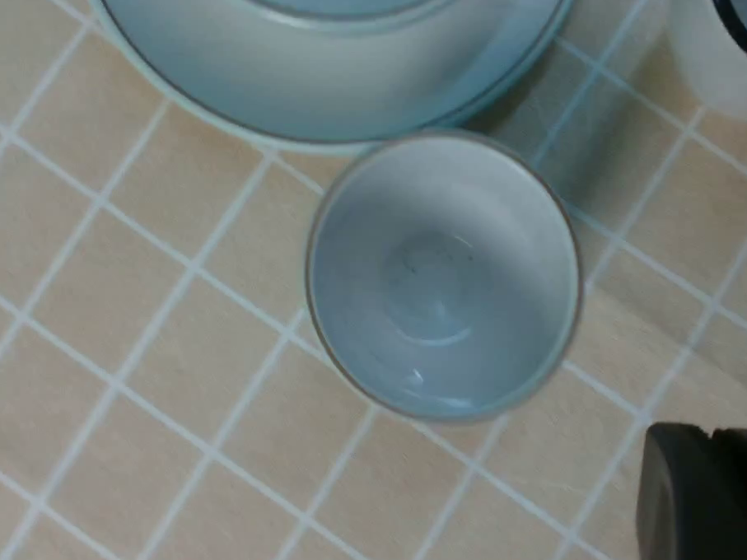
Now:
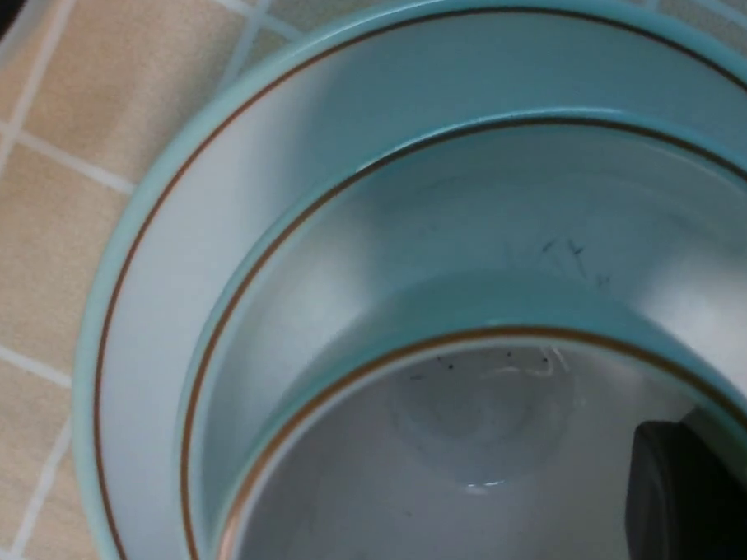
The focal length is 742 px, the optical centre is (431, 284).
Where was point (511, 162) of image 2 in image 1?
out of view
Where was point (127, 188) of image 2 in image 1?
out of view
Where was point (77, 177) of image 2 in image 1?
out of view
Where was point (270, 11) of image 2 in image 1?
out of view
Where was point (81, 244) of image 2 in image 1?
out of view
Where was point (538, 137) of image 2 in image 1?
out of view
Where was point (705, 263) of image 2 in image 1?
out of view
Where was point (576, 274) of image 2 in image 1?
out of view
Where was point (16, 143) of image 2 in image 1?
out of view
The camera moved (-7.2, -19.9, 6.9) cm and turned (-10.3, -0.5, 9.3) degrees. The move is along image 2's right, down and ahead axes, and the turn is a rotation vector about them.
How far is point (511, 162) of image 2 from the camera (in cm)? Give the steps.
Match in image 1: out of view, so can't triangulate
Depth ≈ 15.6 cm
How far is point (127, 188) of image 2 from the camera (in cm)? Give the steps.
Match in image 1: out of view, so can't triangulate
Depth ≈ 16.5 cm
